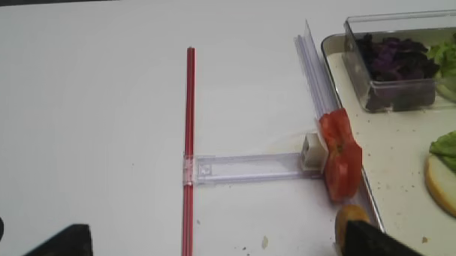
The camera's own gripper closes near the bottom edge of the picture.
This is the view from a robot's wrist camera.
* **L/R of the slice at pixel (439, 178) w.r.t. gripper:** right
* **remaining TCP advance to the slice at pixel (439, 178) (cm):** 24.4
